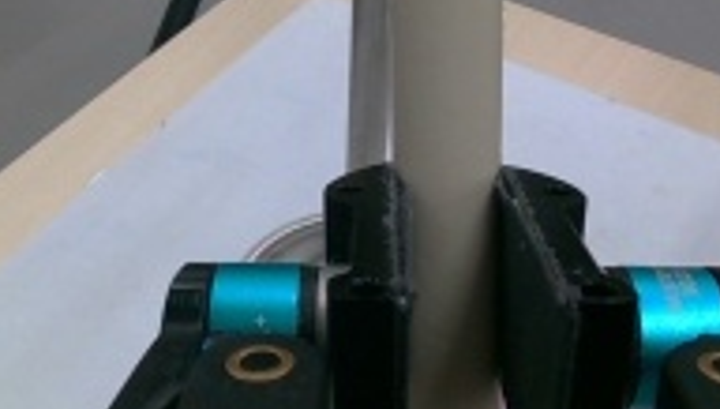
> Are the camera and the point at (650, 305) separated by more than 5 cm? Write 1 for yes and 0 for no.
1
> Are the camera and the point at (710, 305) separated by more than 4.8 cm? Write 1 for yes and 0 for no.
1
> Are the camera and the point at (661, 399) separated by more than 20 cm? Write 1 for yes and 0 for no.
0
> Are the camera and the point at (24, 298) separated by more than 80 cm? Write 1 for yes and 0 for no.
0
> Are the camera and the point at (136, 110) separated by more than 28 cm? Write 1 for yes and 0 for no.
1
